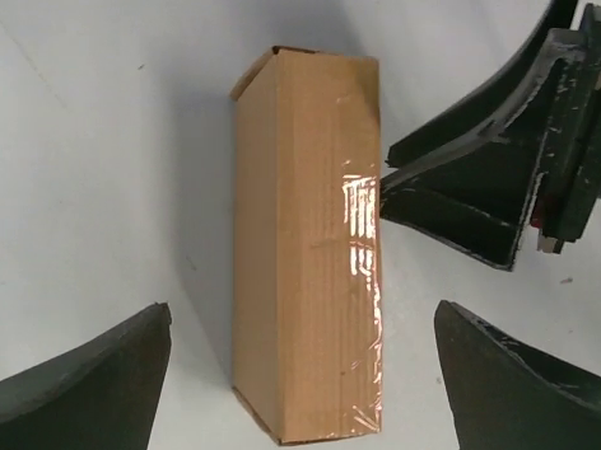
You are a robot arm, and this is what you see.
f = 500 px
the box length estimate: 176 millimeters
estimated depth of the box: 225 millimeters
